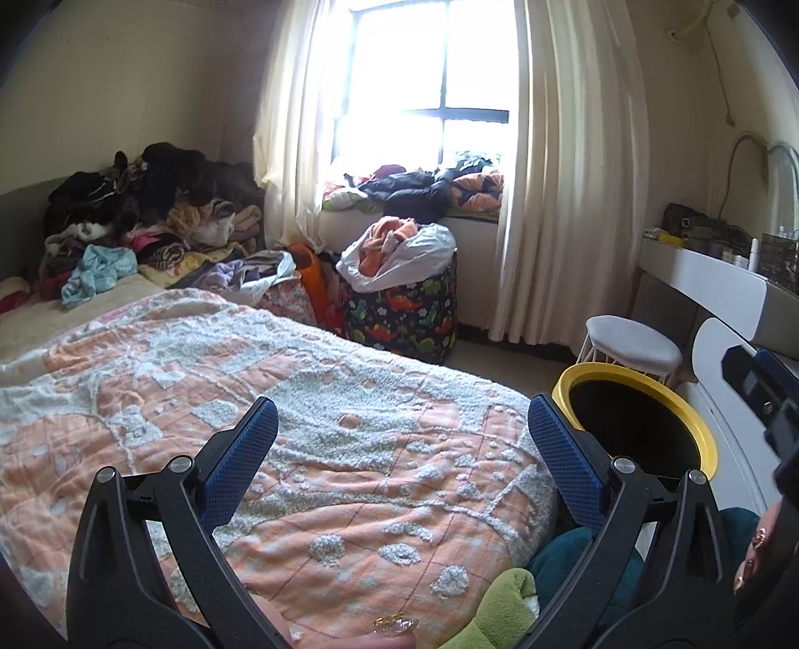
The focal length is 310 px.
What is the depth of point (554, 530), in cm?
23.8
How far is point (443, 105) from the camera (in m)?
1.877
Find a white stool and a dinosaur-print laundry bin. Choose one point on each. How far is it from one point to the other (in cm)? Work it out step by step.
White stool: pixel (628, 343), depth ≈ 69.4 cm
Dinosaur-print laundry bin: pixel (412, 321), depth ≈ 123.9 cm
Difference across the image ≈ 60.1 cm
Depth difference = 123.9 - 69.4 = 54.5 cm
Straight-line distance = sqrt(difference across the image^2 + depth difference^2) = sqrt(60.1^2 + 54.5^2) = 81.1 cm
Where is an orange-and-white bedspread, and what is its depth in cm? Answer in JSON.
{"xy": [403, 483], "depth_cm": 24.3}
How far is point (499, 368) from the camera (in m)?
1.391
